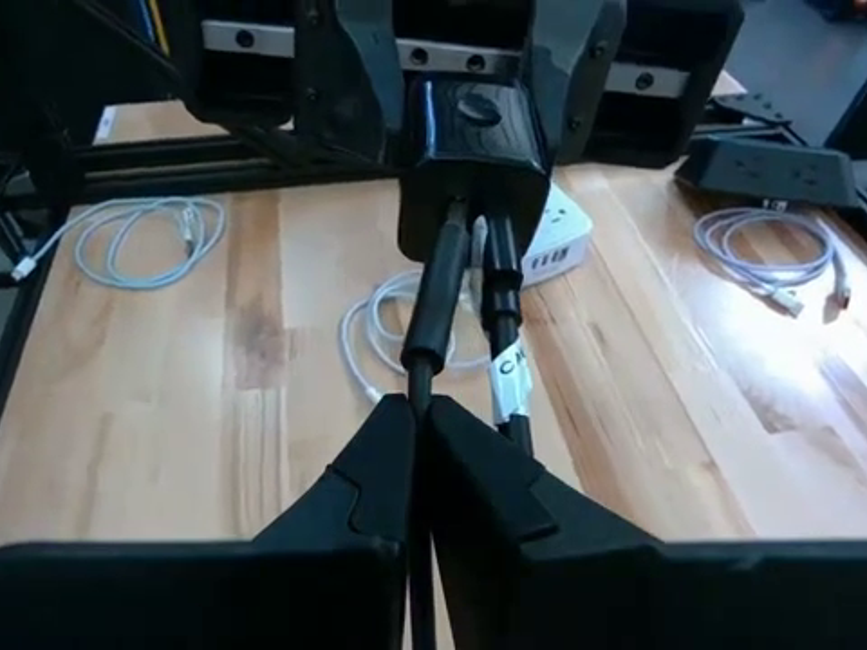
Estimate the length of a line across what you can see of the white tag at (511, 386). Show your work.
True size: about 1.3 cm
Opposite edges: (507, 346), (514, 415)
Apparent size = sqrt((514 - 507)^2 + (415 - 346)^2) = 69 px
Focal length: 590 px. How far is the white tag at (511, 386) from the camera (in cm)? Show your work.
Depth = focal length * true size / apparent size = 590 * 1.3 / 69 = 11.1 cm
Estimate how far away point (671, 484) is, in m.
0.373
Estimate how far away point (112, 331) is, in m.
0.462
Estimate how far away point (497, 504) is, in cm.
6.6
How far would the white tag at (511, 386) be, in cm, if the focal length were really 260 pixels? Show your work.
Depth = focal length * true size / apparent size = 260 * 1.3 / 69 = 4.9 cm
